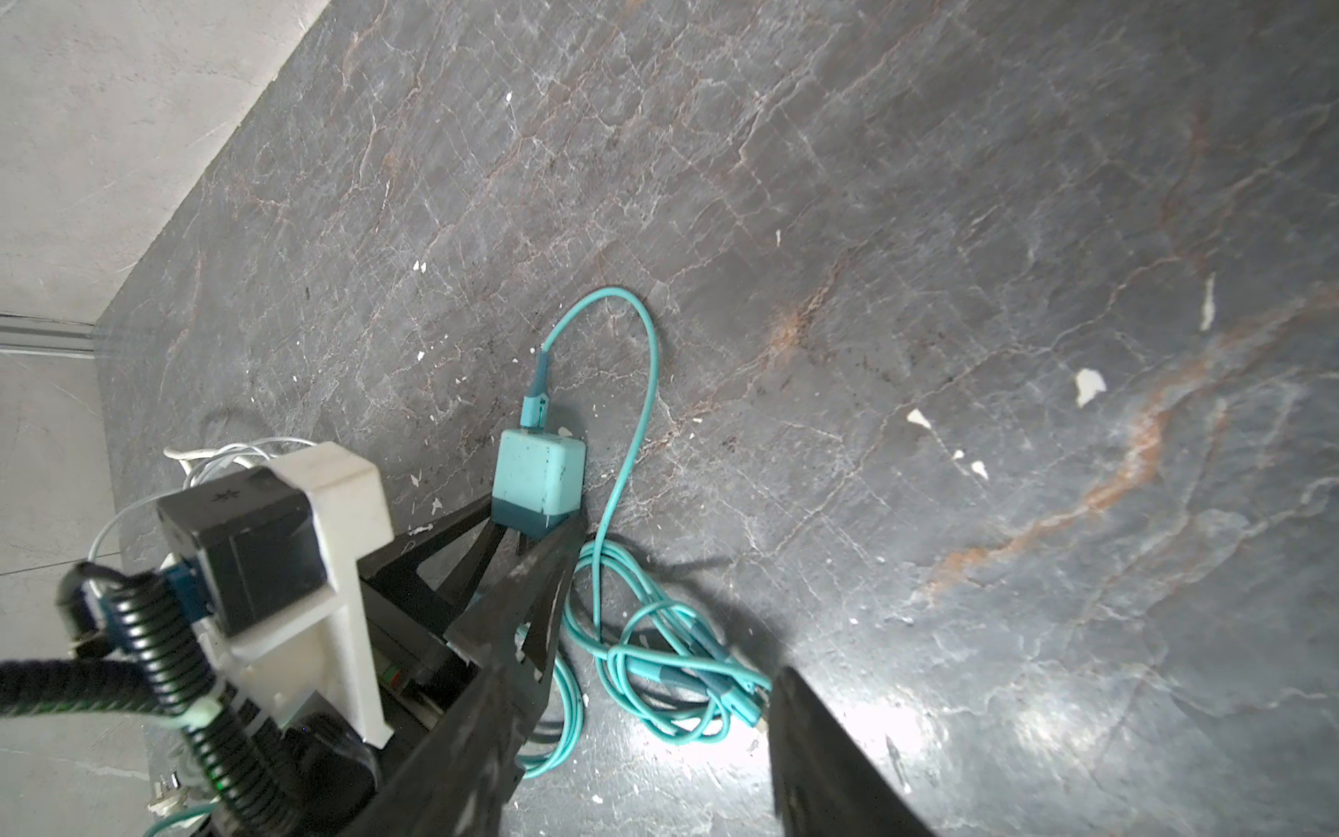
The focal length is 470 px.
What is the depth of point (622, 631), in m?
0.233
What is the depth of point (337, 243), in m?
0.342
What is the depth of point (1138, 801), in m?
0.145
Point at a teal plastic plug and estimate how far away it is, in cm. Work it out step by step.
Location: (541, 460)
Endpoints: (530, 537), (546, 433)
Span in pixels = √((546 - 530)² + (537 - 433)²) = 105 px
True span ≈ 4.8 cm
Distance from the camera = focal length · true span / span in pixels = 470 · 4.8 / 105 = 21.5 cm
